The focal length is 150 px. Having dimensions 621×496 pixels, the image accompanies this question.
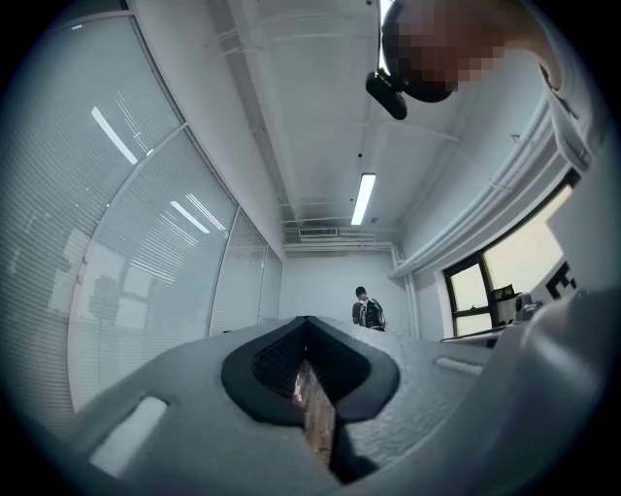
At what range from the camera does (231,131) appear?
1.446 m

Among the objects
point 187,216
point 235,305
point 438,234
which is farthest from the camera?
point 438,234

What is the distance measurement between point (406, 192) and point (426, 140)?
1.148 meters

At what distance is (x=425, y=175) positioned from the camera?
88.43 inches

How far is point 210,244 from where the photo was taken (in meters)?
1.272

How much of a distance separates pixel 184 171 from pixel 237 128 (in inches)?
46.99

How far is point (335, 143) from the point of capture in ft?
6.680

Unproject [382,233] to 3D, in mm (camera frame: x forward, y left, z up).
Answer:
(3795, -2050, 345)

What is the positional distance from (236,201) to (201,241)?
0.755 meters

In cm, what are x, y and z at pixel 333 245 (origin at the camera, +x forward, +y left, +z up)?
(361.4, -61.0, 1.9)

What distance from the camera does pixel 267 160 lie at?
96.08 inches

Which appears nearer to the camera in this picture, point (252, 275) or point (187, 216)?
point (187, 216)

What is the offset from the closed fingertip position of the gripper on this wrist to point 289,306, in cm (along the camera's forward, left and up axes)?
(329.6, 47.9, -142.7)

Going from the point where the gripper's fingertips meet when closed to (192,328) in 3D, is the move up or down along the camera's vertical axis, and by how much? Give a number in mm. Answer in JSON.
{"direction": "down", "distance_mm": 646}

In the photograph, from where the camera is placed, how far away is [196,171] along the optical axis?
41.14 inches

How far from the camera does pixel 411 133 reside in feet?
5.402

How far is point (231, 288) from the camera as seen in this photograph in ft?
5.139

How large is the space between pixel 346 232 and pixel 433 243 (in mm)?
2007

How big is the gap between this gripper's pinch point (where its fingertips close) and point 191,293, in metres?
1.377

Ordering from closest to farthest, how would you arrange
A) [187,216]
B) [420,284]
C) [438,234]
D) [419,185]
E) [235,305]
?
1. [187,216]
2. [235,305]
3. [438,234]
4. [419,185]
5. [420,284]

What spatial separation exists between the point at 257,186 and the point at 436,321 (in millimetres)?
4253

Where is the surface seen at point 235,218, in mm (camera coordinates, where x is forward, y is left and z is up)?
(1677, 907, 345)

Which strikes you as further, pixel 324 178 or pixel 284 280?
pixel 284 280

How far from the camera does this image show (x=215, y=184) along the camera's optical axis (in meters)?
1.335

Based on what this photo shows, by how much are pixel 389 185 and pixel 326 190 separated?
50.81 inches

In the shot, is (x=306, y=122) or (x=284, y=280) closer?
(x=306, y=122)

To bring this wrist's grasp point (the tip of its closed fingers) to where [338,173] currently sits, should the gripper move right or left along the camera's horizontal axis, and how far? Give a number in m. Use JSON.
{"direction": "right", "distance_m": 0.541}
